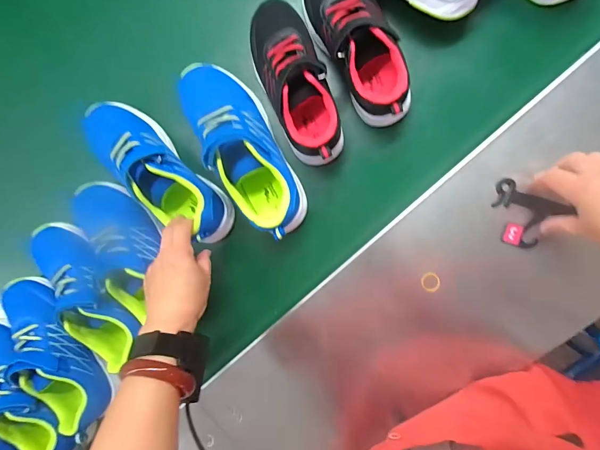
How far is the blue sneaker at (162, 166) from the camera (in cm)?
46.2
